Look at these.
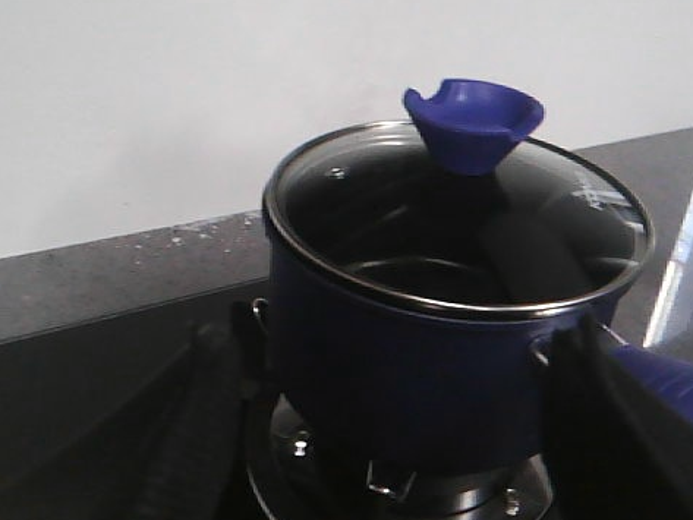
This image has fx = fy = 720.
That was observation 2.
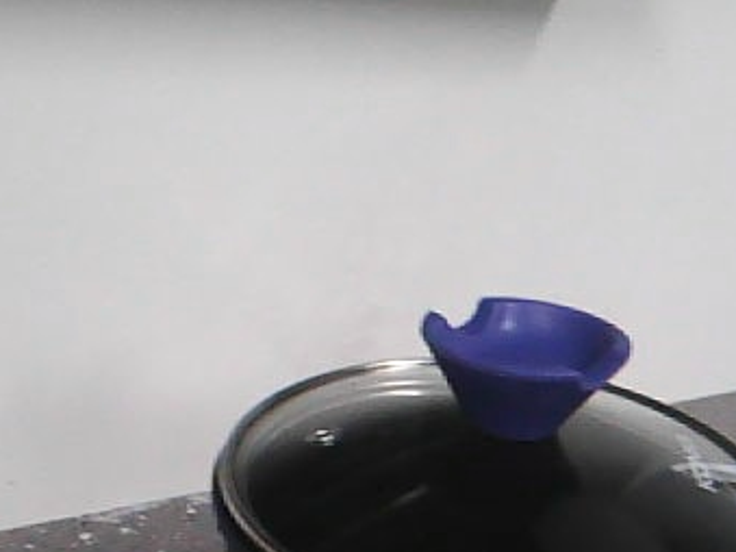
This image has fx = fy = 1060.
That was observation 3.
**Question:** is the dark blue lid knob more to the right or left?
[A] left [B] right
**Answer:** [B]

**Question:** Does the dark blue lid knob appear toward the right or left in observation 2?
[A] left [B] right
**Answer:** [B]

